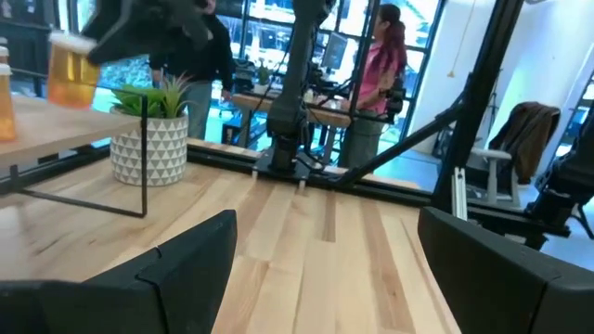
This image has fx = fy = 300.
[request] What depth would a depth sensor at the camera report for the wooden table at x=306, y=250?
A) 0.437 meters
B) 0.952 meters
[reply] A
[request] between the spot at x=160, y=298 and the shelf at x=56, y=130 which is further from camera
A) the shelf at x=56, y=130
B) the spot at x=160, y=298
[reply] A
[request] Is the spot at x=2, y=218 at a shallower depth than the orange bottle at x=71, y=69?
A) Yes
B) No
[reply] B
